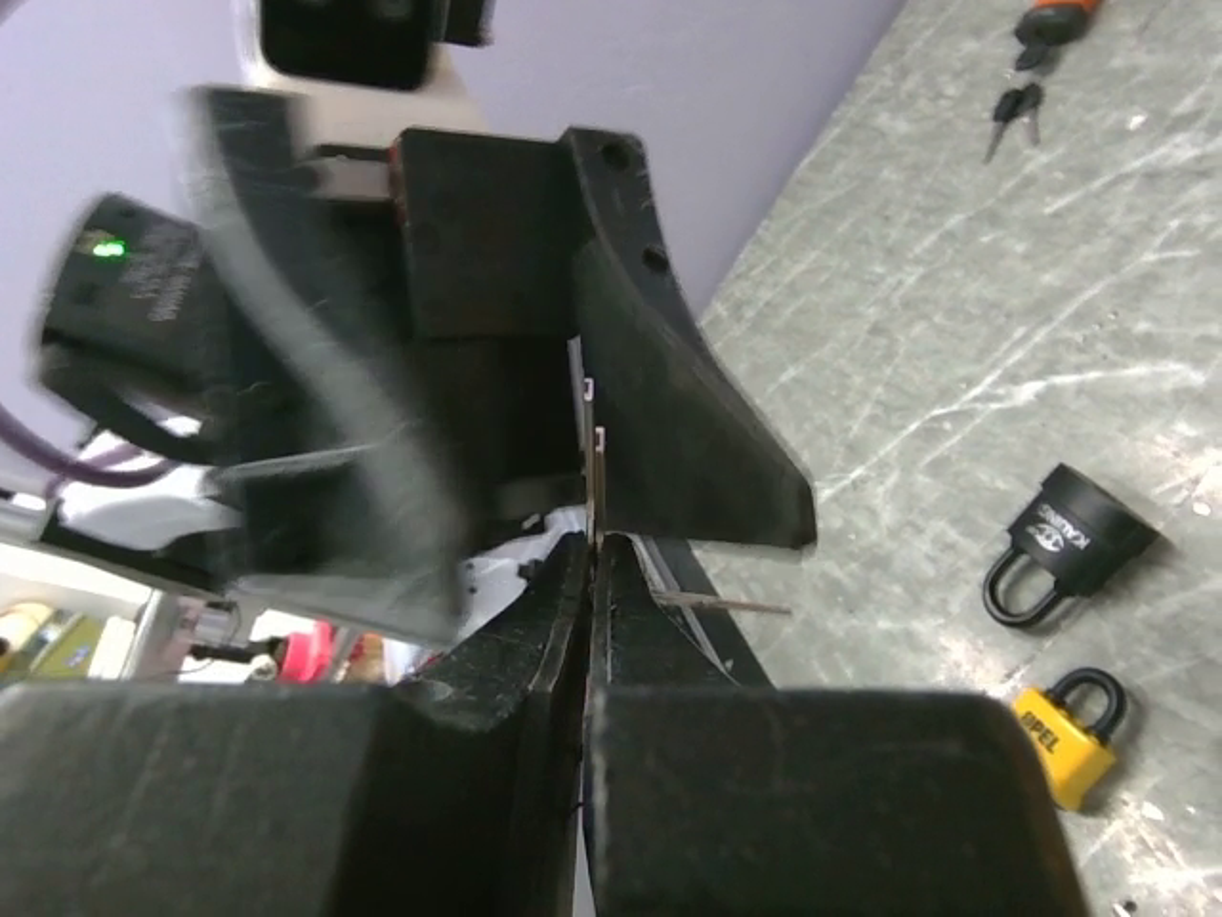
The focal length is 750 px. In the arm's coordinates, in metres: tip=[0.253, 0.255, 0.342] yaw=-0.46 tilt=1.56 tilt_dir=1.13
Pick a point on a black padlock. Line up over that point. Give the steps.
Black padlock: pixel (1075, 530)
Spot straight below the gripper: right of the picture
Gap right in the picture: about -0.013 m
Gap up in the picture: about 0.128 m
Picture right, in the arm's axes = (cos(yaw), sin(yaw)) = (cos(-0.46), sin(-0.46)) = (0.896, -0.444)
Picture up, in the arm's axes = (-sin(yaw), cos(yaw)) = (0.444, 0.896)
Move = gap right * picture right + gap up * picture up = -0.013 * (0.896, -0.444) + 0.128 * (0.444, 0.896) = (0.045, 0.120) m
Goal = tip + move = (0.253, 0.255) + (0.045, 0.120) = (0.298, 0.375) m
Length of the move = sqrt(0.045^2 + 0.120^2) = 0.128 m
Lined up before moving (within 0.02 m)? 0.128 >= 0.02, so no
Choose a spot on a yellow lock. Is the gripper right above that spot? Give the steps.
Yellow lock: pixel (1075, 753)
Spot straight below the gripper: right of the picture
Gap right in the picture: about -0.053 m
Gap up in the picture: about 0.028 m
Picture right, in the arm's axes = (cos(yaw), sin(yaw)) = (cos(-0.46), sin(-0.46)) = (0.896, -0.444)
Picture up, in the arm's axes = (-sin(yaw), cos(yaw)) = (0.444, 0.896)
Move = gap right * picture right + gap up * picture up = -0.053 * (0.896, -0.444) + 0.028 * (0.444, 0.896) = (-0.035, 0.049) m
Goal = tip + move = (0.253, 0.255) + (-0.035, 0.049) = (0.218, 0.304) m
Length of the move = sqrt((-0.035)^2 + 0.049^2) = 0.060 m
Lined up (within 0.02 m)? 0.060 >= 0.02, so no
